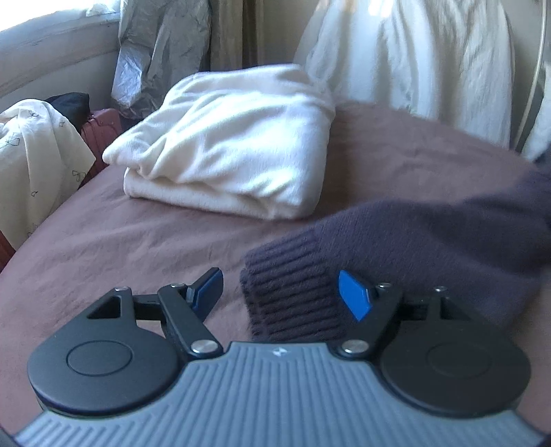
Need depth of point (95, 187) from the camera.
It's about 29.9 centimetres away.
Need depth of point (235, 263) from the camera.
It's about 21.9 centimetres away.
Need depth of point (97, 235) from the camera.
It's about 23.5 centimetres away.
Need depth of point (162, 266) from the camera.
It's about 21.4 centimetres away.
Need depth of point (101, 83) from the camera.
It's about 53.7 centimetres away.
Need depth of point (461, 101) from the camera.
It's about 66.9 centimetres away.
